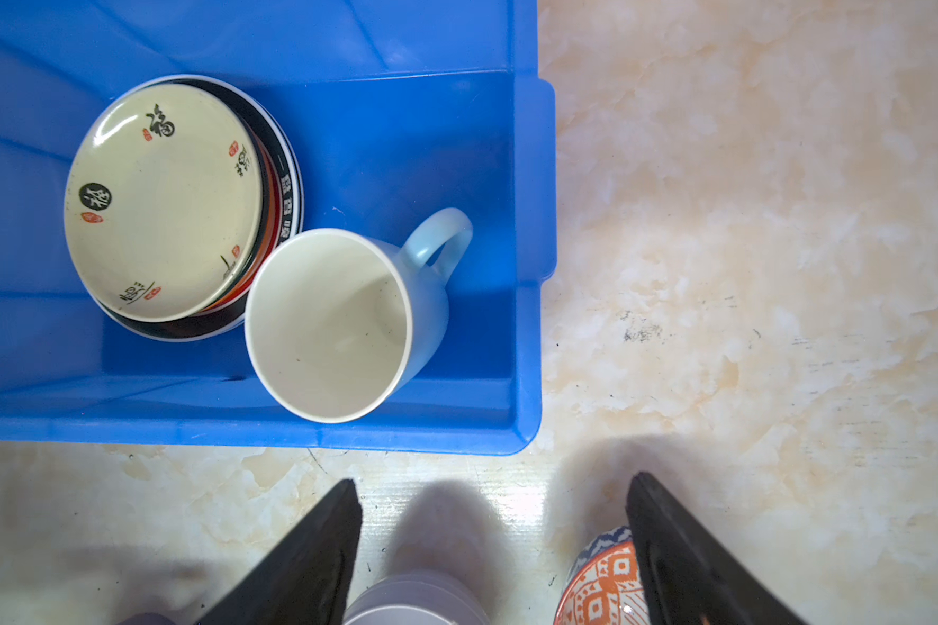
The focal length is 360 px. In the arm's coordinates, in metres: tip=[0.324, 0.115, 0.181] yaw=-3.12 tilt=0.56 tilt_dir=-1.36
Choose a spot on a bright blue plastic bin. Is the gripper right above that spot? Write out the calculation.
Bright blue plastic bin: pixel (400, 88)
Going straight down, the gripper lands at: (510, 420)
Error right in the image ≈ -0.088 m
Error up in the image ≈ 0.213 m
Image right, in the arm's axes = (cos(yaw), sin(yaw)) = (cos(-3.12), sin(-3.12)) = (-1.000, -0.022)
Image up, in the arm's axes = (-sin(yaw), cos(yaw)) = (0.022, -1.000)
Move = error right · image right + error up · image up = -0.088 · (-1.000, -0.022) + 0.213 · (0.022, -1.000) = (0.093, -0.211) m
Goal = tip + move = (0.324, 0.115) + (0.093, -0.211) = (0.417, -0.096) m
Distance to move = √(0.093² + (-0.211)²) = 0.231 m
Lined up (within 0.02 m)? 0.231 ≥ 0.02, so no
